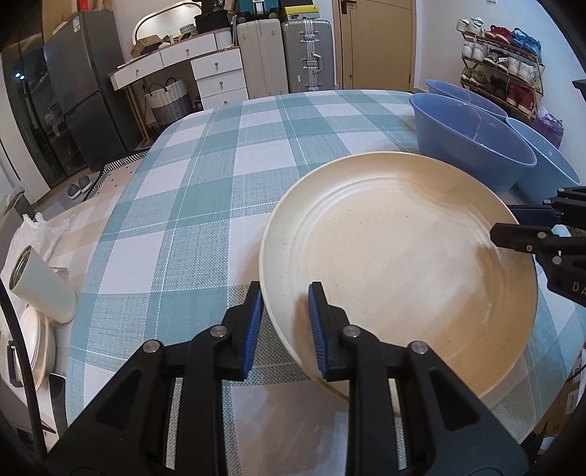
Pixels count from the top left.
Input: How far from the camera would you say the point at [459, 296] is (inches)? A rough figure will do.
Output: 5 in
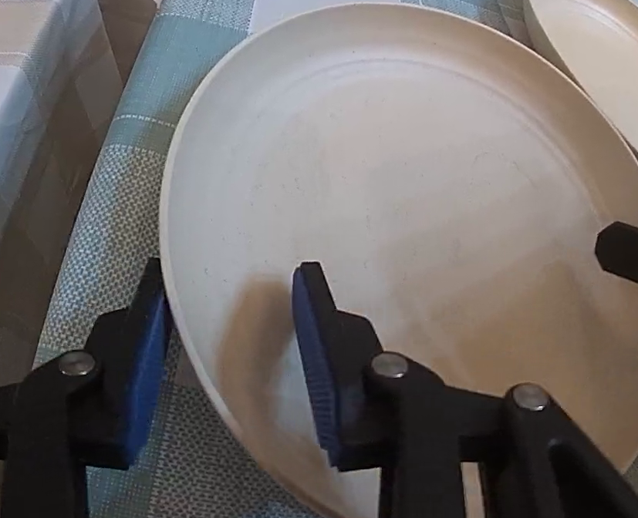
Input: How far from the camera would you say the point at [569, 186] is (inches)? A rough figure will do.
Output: 8 in
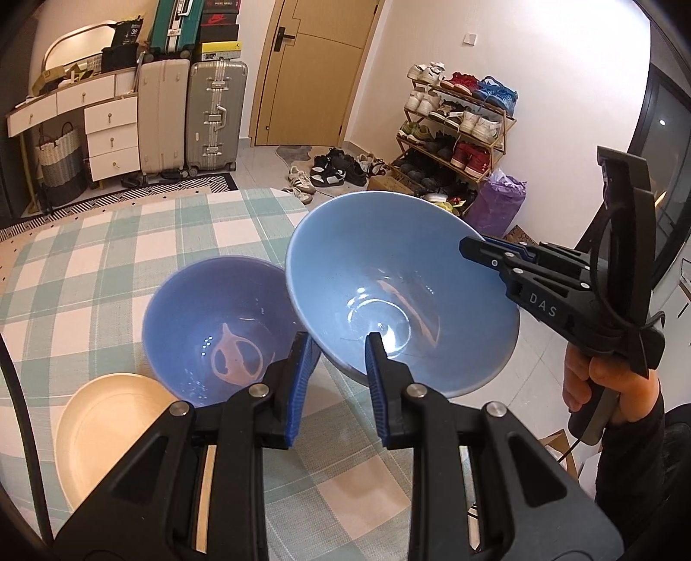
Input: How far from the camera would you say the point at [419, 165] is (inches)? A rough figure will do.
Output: 80 in
